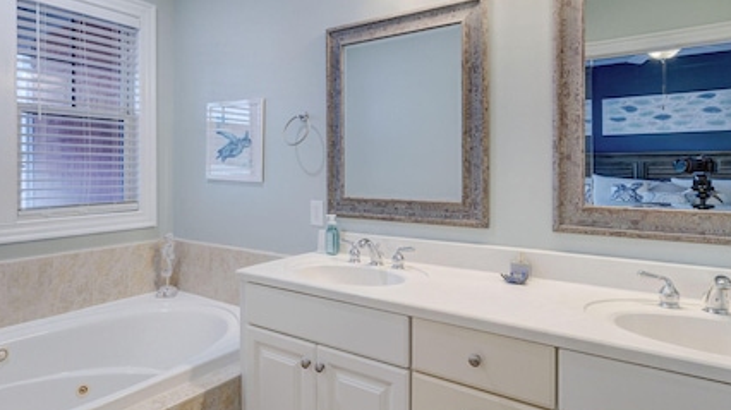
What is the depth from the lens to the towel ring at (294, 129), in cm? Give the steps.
Opposite edges: (298, 113), (297, 146)
Actual size parallel to the image plane ≈ 16.3 cm
Size in pixels = √((298 - 297)² + (146 - 113)²) = 33 px
Focal length ≈ 460 px
Depth = focal length × actual size / size in pixels = 460 × 16.3 / 33 = 227.2 cm
